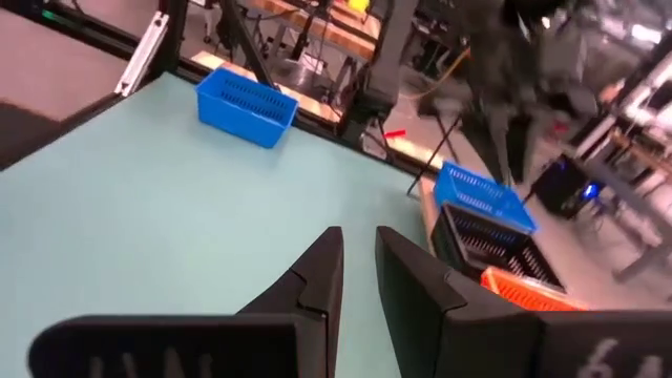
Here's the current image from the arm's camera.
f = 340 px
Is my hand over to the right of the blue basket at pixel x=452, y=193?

nope

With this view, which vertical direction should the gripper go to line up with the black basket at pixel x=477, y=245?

down

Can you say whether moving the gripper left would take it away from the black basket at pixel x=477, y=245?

yep

